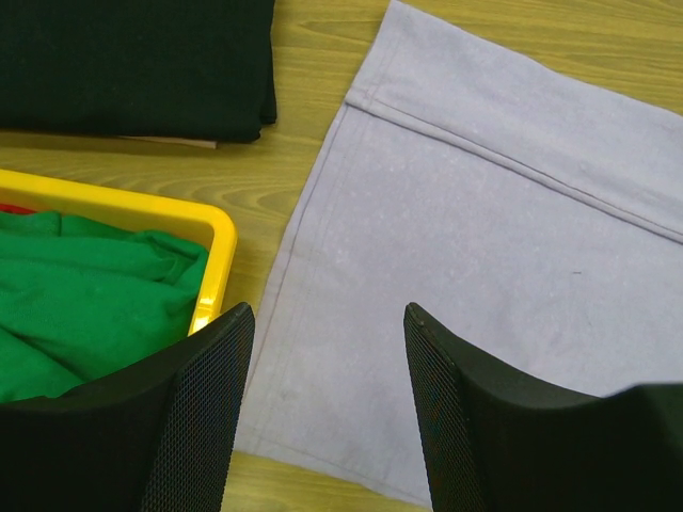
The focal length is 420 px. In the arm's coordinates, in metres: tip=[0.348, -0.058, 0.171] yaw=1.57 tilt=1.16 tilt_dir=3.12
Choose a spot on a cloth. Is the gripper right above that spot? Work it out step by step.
Cloth: pixel (489, 189)
Going straight down, the gripper lands at: (324, 347)
Error right in the picture ≈ 0.129 m
Error up in the picture ≈ 0.122 m
Picture right, in the arm's axes = (cos(yaw), sin(yaw)) = (cos(1.57), sin(1.57)) = (0.001, 1.000)
Picture up, in the arm's axes = (-sin(yaw), cos(yaw)) = (-1.000, 0.001)
Move = error right * picture right + error up * picture up = 0.129 * (0.001, 1.000) + 0.122 * (-1.000, 0.001) = (-0.122, 0.129) m
New position = tip + move = (0.348, -0.058) + (-0.122, 0.129) = (0.226, 0.071) m
Length of the move = sqrt((-0.122)^2 + 0.129^2) = 0.178 m
Lined up (within 0.02 m)? 0.178 >= 0.02, so no
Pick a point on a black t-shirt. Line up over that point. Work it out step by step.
Black t-shirt: pixel (160, 68)
Going straight down, the gripper lands at: (324, 347)
Error right in the picture ≈ -0.121 m
Error up in the picture ≈ 0.194 m
Picture right, in the arm's axes = (cos(yaw), sin(yaw)) = (cos(1.57), sin(1.57)) = (0.001, 1.000)
Picture up, in the arm's axes = (-sin(yaw), cos(yaw)) = (-1.000, 0.001)
Move = error right * picture right + error up * picture up = -0.121 * (0.001, 1.000) + 0.194 * (-1.000, 0.001) = (-0.194, -0.121) m
New position = tip + move = (0.348, -0.058) + (-0.194, -0.121) = (0.154, -0.179) m
Length of the move = sqrt((-0.194)^2 + (-0.121)^2) = 0.229 m
Lined up already (within 0.02 m)? 0.229 >= 0.02, so no
